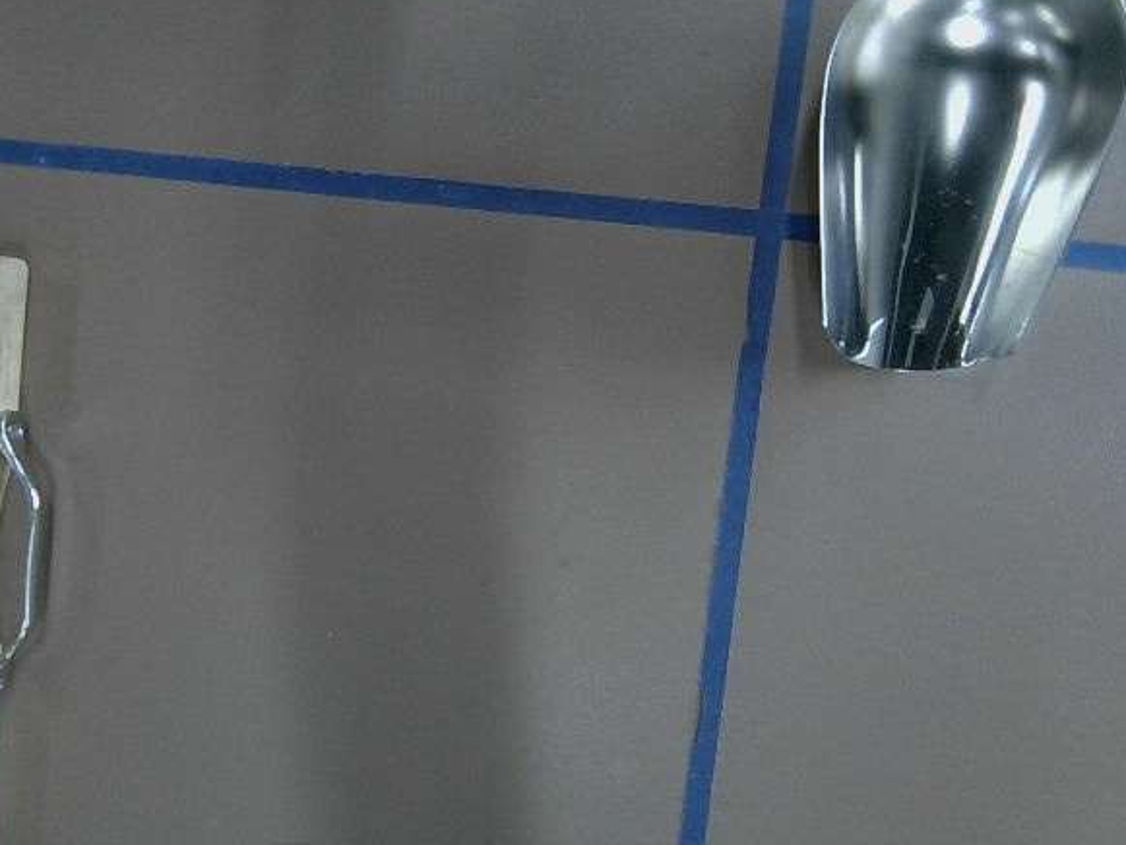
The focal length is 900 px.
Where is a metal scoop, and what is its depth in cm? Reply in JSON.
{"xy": [979, 64], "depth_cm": 30.2}
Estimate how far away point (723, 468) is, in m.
0.344
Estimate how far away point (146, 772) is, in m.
0.368
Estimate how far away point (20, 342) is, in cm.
36.1
